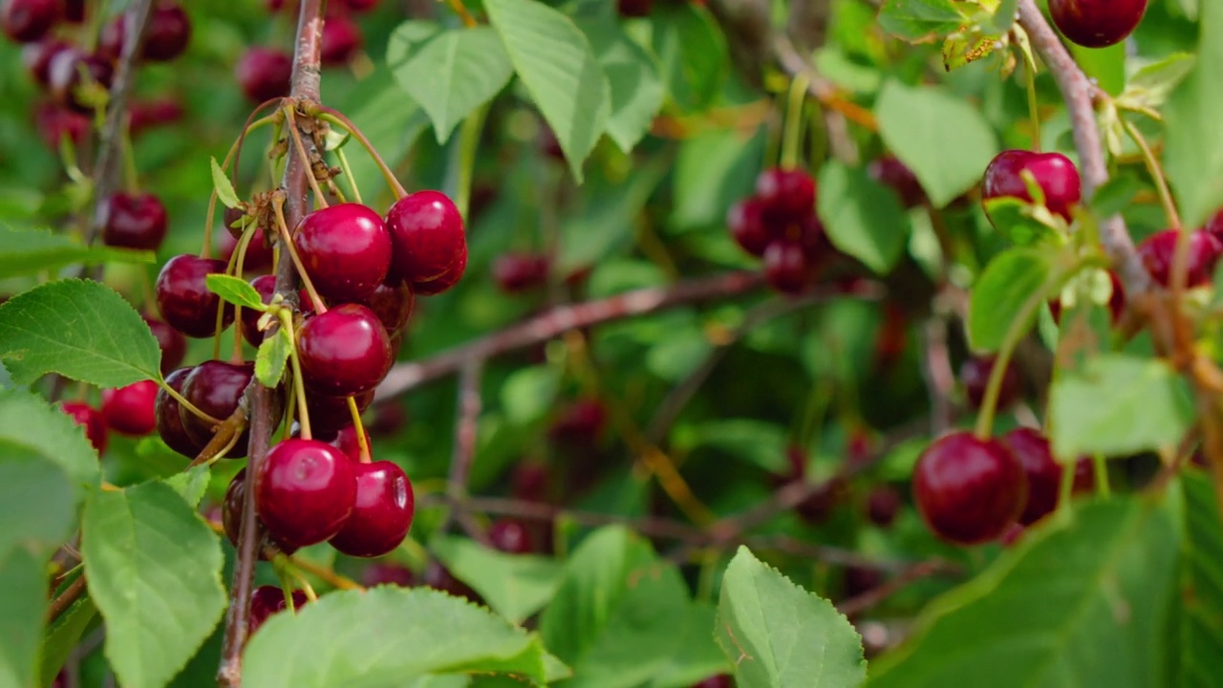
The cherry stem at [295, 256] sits 33.0 centimeters from the camera.
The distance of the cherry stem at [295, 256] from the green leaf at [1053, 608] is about 15.6 centimeters.
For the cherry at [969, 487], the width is 2.1 centimeters.
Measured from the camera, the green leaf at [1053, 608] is 26.4 centimeters away.
